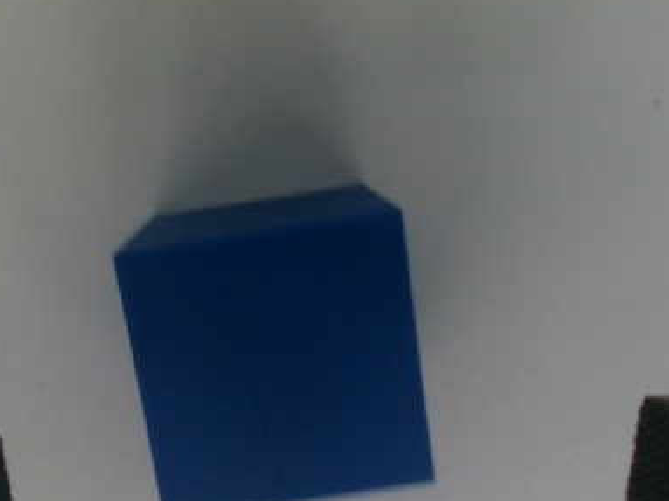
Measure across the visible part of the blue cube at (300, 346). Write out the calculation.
Physical size ≈ 4.9 cm
Edges: (136, 373), (414, 329)
Size in pixels = √((414 - 136)² + (373 - 329)²) = 281 px
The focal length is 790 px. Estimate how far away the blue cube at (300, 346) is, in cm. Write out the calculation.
Distance from the camera = focal length · physical size / size in pixels = 790 · 4.9 / 281 = 13.8 cm
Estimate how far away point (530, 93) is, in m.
0.18
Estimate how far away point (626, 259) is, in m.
0.19
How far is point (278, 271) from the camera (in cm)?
13.3
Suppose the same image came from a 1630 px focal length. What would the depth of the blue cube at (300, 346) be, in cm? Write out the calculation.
Distance from the camera = focal length · physical size / size in pixels = 1630 · 4.9 / 281 = 28.4 cm
